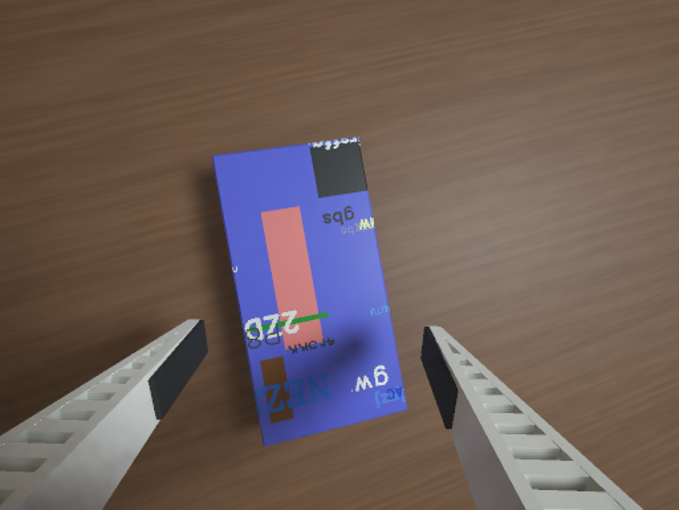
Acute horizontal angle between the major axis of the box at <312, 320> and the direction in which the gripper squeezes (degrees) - 78 deg
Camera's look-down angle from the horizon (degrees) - 82 deg
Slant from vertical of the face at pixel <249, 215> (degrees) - 90 deg
